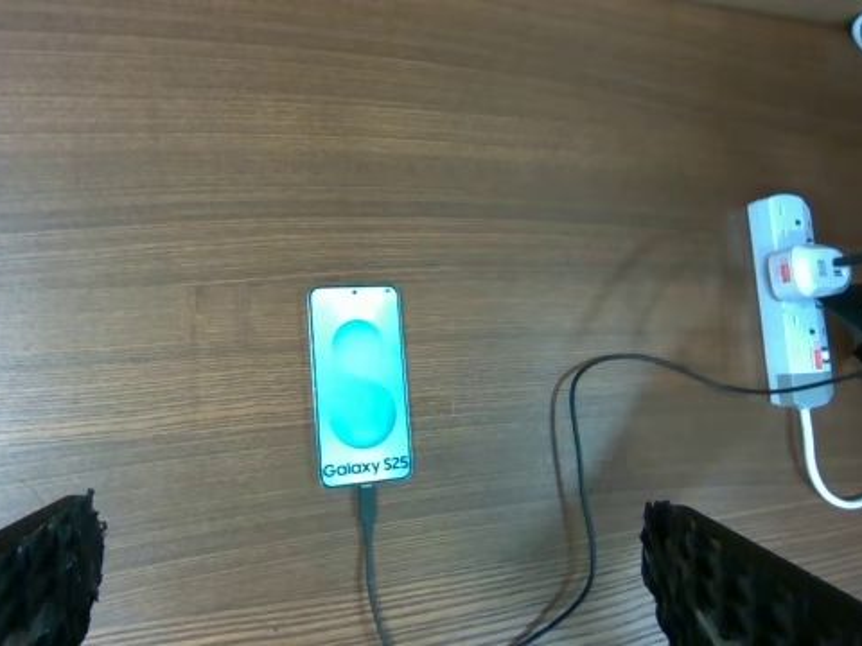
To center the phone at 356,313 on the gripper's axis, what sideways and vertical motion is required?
left 0.020 meters, down 0.112 meters
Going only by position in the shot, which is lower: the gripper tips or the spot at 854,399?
the gripper tips
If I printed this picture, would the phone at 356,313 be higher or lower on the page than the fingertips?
higher
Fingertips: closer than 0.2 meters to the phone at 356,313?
no
